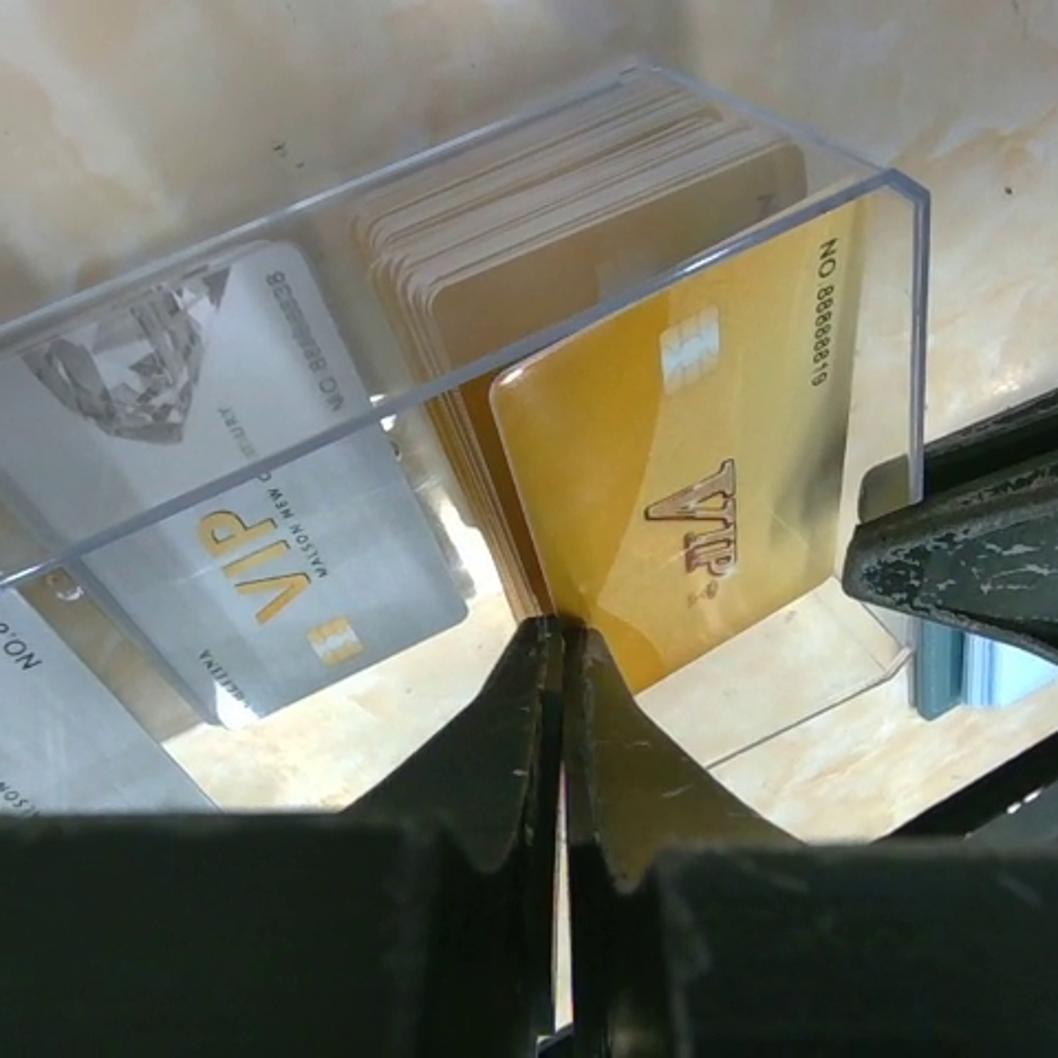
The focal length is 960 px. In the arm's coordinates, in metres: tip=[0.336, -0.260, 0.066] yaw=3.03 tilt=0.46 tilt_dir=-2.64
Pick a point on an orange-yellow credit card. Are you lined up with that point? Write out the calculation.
Orange-yellow credit card: pixel (671, 417)
Spot straight below the gripper: (463, 489)
Error right in the picture ≈ 0.015 m
Error up in the picture ≈ 0.040 m
Picture right, in the arm's axes = (cos(yaw), sin(yaw)) = (cos(3.03), sin(3.03)) = (-0.994, 0.111)
Picture up, in the arm's axes = (-sin(yaw), cos(yaw)) = (-0.111, -0.994)
Move = error right × picture right + error up × picture up = 0.015 × (-0.994, 0.111) + 0.040 × (-0.111, -0.994) = (-0.019, -0.038) m
New position = tip + move = (0.336, -0.260) + (-0.019, -0.038) = (0.317, -0.298) m
Length of the move = √((-0.019)² + (-0.038)²) = 0.042 m
Lined up (within 0.02 m)? 0.042 ≥ 0.02, so no
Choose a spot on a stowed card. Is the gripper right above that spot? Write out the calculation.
Stowed card: pixel (281, 585)
Spot straight below the gripper: (463, 489)
Error right in the picture ≈ -0.037 m
Error up in the picture ≈ -0.007 m
Picture right, in the arm's axes = (cos(yaw), sin(yaw)) = (cos(3.03), sin(3.03)) = (-0.994, 0.111)
Picture up, in the arm's axes = (-sin(yaw), cos(yaw)) = (-0.111, -0.994)
Move = error right × picture right + error up × picture up = -0.037 × (-0.994, 0.111) + (-0.007) × (-0.111, -0.994) = (0.038, 0.003) m
New position = tip + move = (0.336, -0.260) + (0.038, 0.003) = (0.374, -0.257) m
Length of the move = √(0.038² + 0.003²) = 0.038 m
Lined up (within 0.02 m)? 0.038 ≥ 0.02, so no
